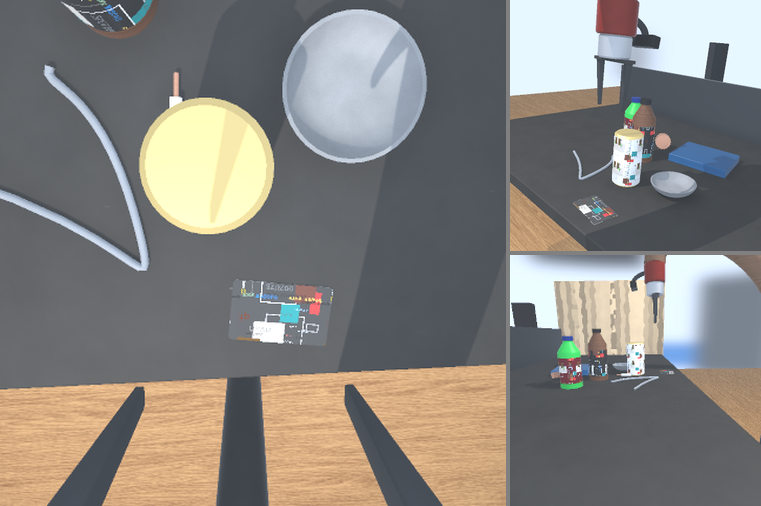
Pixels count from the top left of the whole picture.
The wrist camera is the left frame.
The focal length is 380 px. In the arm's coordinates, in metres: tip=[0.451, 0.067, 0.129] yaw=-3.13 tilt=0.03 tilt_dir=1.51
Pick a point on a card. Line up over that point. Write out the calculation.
Card: pixel (280, 312)
Going straight down, the gripper lands at: (246, 257)
Offset right in the picture: about 0.029 m
Offset up in the picture: about -0.048 m
Picture right, in the arm's axes = (cos(yaw), sin(yaw)) = (cos(-3.13), sin(-3.13)) = (-1.000, -0.012)
Picture up, in the arm's axes = (-sin(yaw), cos(yaw)) = (0.012, -1.000)
Move = offset right * picture right + offset up * picture up = 0.029 * (-1.000, -0.012) + (-0.048) * (0.012, -1.000) = (-0.030, 0.048) m
Goal = tip + move = (0.451, 0.067) + (-0.030, 0.048) = (0.421, 0.115) m
Distance to move = sqrt((-0.030)^2 + 0.048^2) = 0.057 m
Lined up before the move (within 0.02 m)? 0.057 >= 0.02, so no
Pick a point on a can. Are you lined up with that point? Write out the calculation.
Can: pixel (206, 166)
Going straight down, the gripper lands at: (246, 257)
Offset right in the picture: about -0.019 m
Offset up in the picture: about 0.075 m
Picture right, in the arm's axes = (cos(yaw), sin(yaw)) = (cos(-3.13), sin(-3.13)) = (-1.000, -0.012)
Picture up, in the arm's axes = (-sin(yaw), cos(yaw)) = (0.012, -1.000)
Move = offset right * picture right + offset up * picture up = -0.019 * (-1.000, -0.012) + 0.075 * (0.012, -1.000) = (0.020, -0.075) m
Goal = tip + move = (0.451, 0.067) + (0.020, -0.075) = (0.471, -0.008) m
Distance to move = sqrt(0.020^2 + (-0.075)^2) = 0.078 m
Lined up (within 0.02 m)? 0.078 >= 0.02, so no
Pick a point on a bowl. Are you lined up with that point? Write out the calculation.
Bowl: pixel (354, 86)
Going straight down, the gripper lands at: (246, 257)
Offset right in the picture: about 0.083 m
Offset up in the picture: about 0.136 m
Picture right, in the arm's axes = (cos(yaw), sin(yaw)) = (cos(-3.13), sin(-3.13)) = (-1.000, -0.012)
Picture up, in the arm's axes = (-sin(yaw), cos(yaw)) = (0.012, -1.000)
Move = offset right * picture right + offset up * picture up = 0.083 * (-1.000, -0.012) + 0.136 * (0.012, -1.000) = (-0.081, -0.137) m
Goal = tip + move = (0.451, 0.067) + (-0.081, -0.137) = (0.370, -0.070) m
Distance to move = sqrt((-0.081)^2 + (-0.137)^2) = 0.159 m
Lined up (within 0.02 m)? 0.159 >= 0.02, so no
